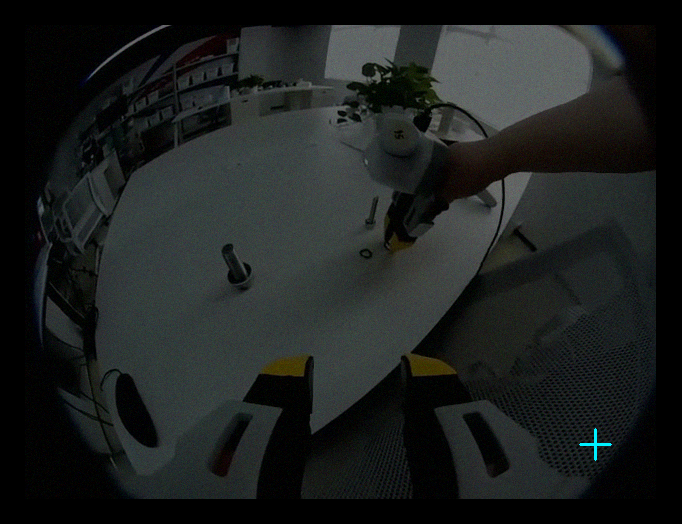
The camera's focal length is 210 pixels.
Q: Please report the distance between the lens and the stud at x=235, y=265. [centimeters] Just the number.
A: 22.9
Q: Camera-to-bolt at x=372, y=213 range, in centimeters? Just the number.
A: 34.5
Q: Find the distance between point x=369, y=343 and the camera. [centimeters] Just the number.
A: 23.8
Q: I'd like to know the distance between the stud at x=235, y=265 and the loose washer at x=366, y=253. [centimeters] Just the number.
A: 19.1
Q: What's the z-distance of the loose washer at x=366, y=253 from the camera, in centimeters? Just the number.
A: 32.2
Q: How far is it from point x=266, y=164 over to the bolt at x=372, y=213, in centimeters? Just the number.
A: 34.3
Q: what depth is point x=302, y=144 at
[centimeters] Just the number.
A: 57.7
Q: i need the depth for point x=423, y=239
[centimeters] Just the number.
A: 35.9
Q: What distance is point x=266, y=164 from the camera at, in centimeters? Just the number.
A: 47.4
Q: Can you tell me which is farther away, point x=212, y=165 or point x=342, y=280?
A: point x=212, y=165
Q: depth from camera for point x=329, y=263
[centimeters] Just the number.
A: 30.2
